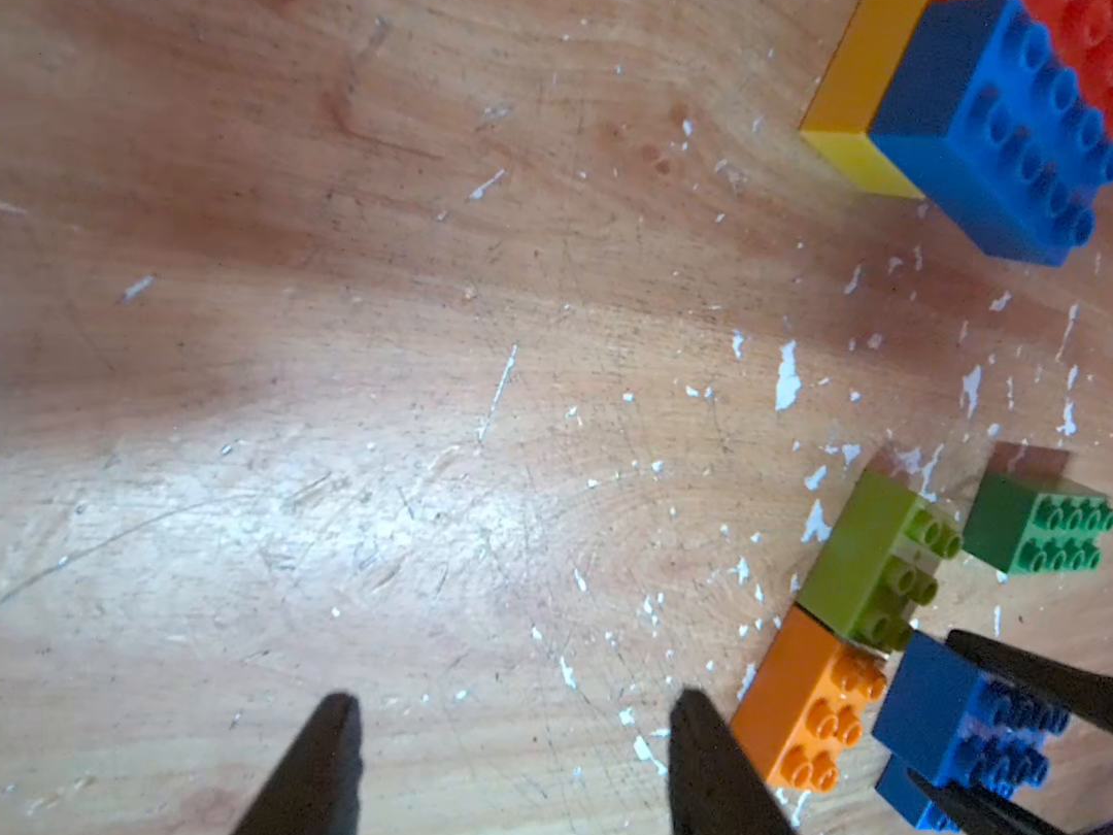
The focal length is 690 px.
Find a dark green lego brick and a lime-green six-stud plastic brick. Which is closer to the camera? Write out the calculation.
Dark green lego brick: pixel (1035, 525), depth ≈ 25.5 cm
Lime-green six-stud plastic brick: pixel (870, 580), depth ≈ 21.5 cm
Depths: 21.5 < 25.5
Closer to the camera: lime-green six-stud plastic brick
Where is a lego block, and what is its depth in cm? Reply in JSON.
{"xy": [987, 126], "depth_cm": 14.3}
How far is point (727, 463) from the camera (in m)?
0.198
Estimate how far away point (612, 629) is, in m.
0.194
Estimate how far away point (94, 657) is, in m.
0.131
